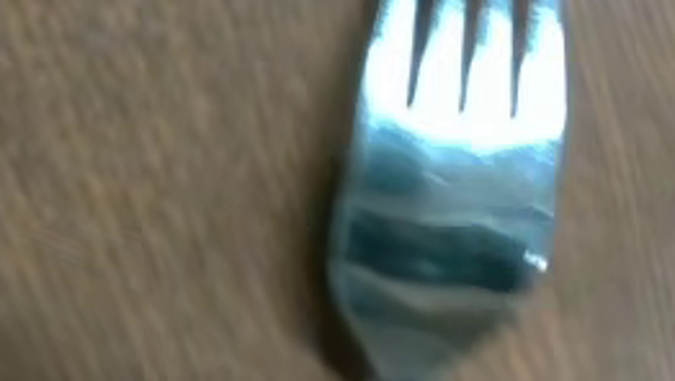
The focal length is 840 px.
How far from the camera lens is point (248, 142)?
119 mm

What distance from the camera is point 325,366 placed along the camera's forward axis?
12.9 cm

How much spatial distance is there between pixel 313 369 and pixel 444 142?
4.3 cm

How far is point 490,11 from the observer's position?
11.1cm

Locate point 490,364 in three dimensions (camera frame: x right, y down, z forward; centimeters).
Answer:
(2.4, 2.7, 13.0)

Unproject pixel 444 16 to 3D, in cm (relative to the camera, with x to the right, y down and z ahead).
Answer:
(1.4, -2.3, 11.1)

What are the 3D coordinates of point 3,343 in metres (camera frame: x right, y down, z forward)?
(-0.051, 0.023, 0.124)

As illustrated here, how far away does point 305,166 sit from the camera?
0.396ft

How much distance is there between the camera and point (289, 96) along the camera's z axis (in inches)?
4.65

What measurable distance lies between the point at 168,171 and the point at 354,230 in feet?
0.097

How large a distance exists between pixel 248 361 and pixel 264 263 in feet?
0.053

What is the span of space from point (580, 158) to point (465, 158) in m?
0.024

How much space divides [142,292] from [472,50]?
0.059 metres

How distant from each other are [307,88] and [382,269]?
0.028 meters

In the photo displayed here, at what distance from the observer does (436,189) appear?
108 millimetres

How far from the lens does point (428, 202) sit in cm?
10.8

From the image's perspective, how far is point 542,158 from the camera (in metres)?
0.109

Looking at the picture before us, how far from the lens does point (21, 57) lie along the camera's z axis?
11.4cm
